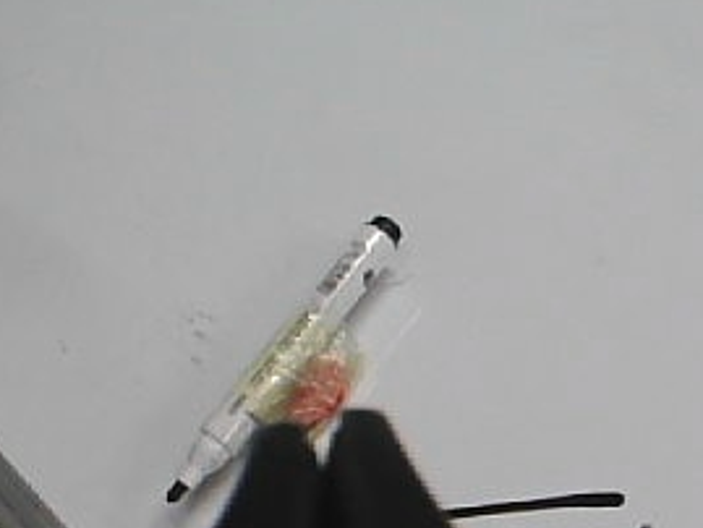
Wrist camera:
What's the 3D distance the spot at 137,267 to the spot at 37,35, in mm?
180 millimeters
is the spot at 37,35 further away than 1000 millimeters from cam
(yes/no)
no
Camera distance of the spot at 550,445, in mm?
433 millimeters
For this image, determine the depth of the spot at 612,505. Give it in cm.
42 centimeters
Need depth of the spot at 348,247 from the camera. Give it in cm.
51 centimeters
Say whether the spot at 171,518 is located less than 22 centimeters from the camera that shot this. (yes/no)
no
